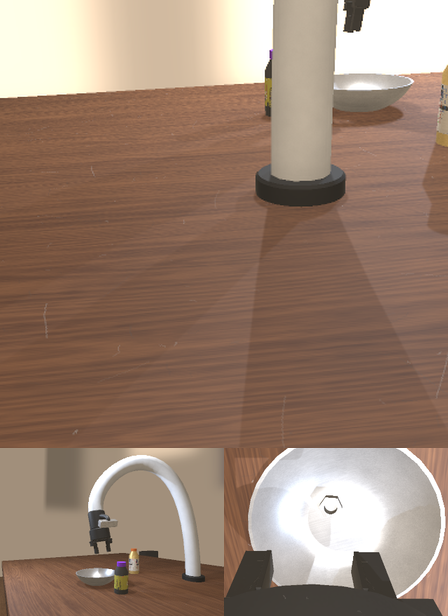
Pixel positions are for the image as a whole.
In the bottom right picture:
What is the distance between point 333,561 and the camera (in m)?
0.241

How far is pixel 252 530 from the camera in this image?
192mm

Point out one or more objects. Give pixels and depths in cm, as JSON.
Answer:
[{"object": "nut", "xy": [329, 512], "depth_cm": 21.5}, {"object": "bowl", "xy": [369, 518], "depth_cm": 22.3}]

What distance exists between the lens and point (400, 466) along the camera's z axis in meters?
0.180

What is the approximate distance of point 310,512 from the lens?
0.222 metres
